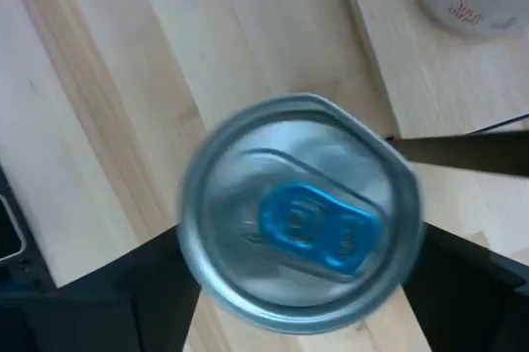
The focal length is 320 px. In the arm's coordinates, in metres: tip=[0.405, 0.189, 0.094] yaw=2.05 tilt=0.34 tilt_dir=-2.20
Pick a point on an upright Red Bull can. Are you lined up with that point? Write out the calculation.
Upright Red Bull can: pixel (299, 209)
Spot straight below the gripper: (306, 230)
Gap right in the image: about 0.000 m
Gap up in the image: about 0.013 m
Image right, in the arm's axes = (cos(yaw), sin(yaw)) = (cos(2.05), sin(2.05)) = (-0.461, 0.887)
Image up, in the arm's axes = (-sin(yaw), cos(yaw)) = (-0.887, -0.461)
Move = gap right * image right + gap up * image up = 0.000 * (-0.461, 0.887) + 0.013 * (-0.887, -0.461) = (-0.012, -0.006) m
Goal = tip + move = (0.405, 0.189) + (-0.012, -0.006) = (0.393, 0.183) m
Distance to move = sqrt((-0.012)^2 + (-0.006)^2) = 0.013 m
Lined up (within 0.02 m)? 0.013 < 0.02, so yes
